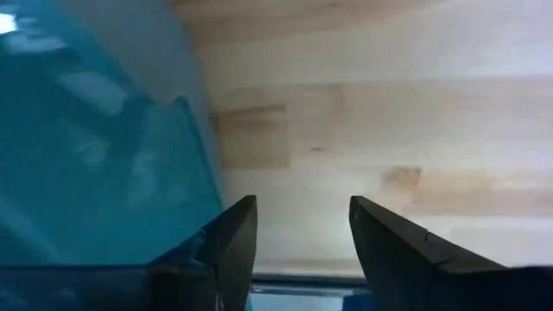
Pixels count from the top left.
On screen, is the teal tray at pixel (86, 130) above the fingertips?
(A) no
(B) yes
B
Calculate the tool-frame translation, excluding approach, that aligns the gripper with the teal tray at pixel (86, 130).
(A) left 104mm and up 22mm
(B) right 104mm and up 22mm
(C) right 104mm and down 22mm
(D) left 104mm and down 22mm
A
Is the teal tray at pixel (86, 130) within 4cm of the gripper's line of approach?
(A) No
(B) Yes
A
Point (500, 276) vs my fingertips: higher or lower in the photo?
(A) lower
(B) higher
A
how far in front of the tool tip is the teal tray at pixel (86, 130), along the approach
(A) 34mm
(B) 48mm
A
